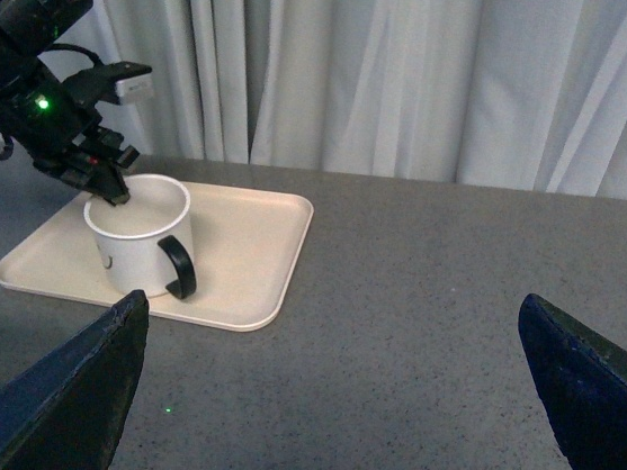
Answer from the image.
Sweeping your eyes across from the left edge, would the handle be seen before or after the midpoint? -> before
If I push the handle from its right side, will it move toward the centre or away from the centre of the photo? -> away from the centre
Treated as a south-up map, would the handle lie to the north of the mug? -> yes
